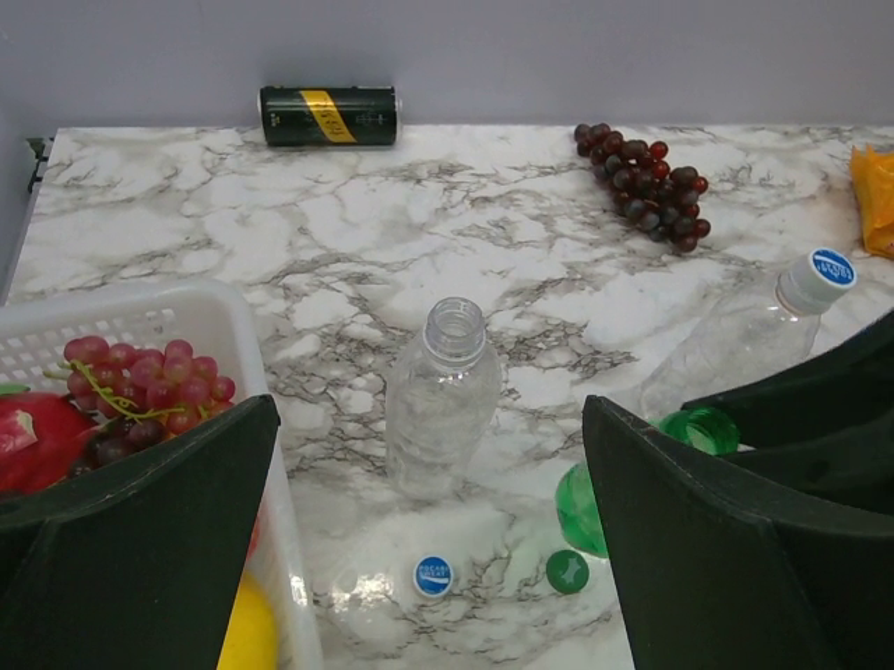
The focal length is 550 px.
If you extend the line from the green cap @ (566,566) through the green bottle @ (706,429) beyond the green bottle @ (706,429), does it keep heading right or left horizontally? Format: JSON
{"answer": "right"}
Subtracting the camera distance of the green cap @ (566,566) from that of the green bottle @ (706,429), is the result negative or positive? Format: JSON
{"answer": "negative"}
Relative to the green cap @ (566,566), does the green bottle @ (706,429) belong to the background or the foreground of the shot? Format: JSON
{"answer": "the foreground"}
If you rotated this photo by 180 degrees, would the green cap @ (566,566) be the lower of the two, compared with the green bottle @ (706,429)? Format: JSON
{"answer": "no"}
Suppose the robot wants the fruit basket @ (203,313) dead centre in its view. Should it rotate the camera left or right? Format: JSON
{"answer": "left"}
Suppose the green cap @ (566,566) is slid to the right in the camera's view while the gripper stays still. Relative to the gripper, is the green cap @ (566,566) moving away from it or toward it? Format: JSON
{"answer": "away from it"}
